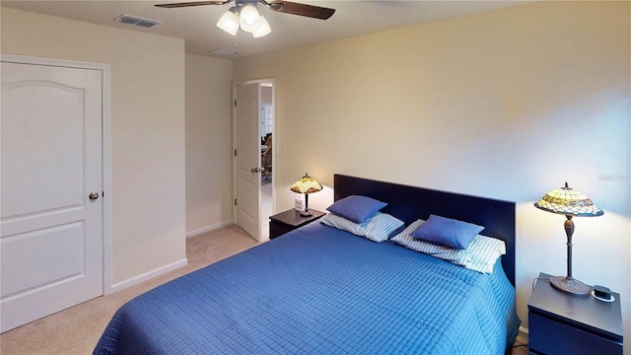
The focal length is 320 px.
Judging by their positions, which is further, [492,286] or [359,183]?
[359,183]

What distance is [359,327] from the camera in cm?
152

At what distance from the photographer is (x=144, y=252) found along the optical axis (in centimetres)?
321

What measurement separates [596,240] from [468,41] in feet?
5.29

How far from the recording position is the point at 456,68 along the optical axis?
253cm

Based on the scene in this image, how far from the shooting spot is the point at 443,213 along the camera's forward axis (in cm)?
264

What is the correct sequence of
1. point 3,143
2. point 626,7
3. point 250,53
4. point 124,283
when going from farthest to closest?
point 250,53, point 124,283, point 3,143, point 626,7

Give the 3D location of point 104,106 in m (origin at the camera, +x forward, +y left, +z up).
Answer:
(2.80, 1.84, 0.62)

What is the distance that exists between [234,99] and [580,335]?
4.30m

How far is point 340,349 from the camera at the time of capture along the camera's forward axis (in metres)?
1.37

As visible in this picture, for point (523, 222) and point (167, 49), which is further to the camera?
point (167, 49)

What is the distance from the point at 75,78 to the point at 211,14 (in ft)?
4.14

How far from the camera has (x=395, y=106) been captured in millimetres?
2910

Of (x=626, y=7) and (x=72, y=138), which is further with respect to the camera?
(x=72, y=138)

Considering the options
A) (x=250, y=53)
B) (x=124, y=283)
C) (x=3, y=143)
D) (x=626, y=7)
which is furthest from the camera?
(x=250, y=53)

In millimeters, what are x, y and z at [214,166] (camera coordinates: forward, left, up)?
(4574, 1435, 161)

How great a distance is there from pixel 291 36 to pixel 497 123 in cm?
202

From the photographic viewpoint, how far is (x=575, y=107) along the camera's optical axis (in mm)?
2066

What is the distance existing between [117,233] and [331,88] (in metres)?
2.51

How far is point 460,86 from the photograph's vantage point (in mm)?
2521

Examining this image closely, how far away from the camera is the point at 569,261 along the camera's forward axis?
2014 mm

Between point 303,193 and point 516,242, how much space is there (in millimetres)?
1934

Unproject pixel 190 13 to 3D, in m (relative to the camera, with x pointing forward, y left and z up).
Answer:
(2.46, 0.95, 1.25)
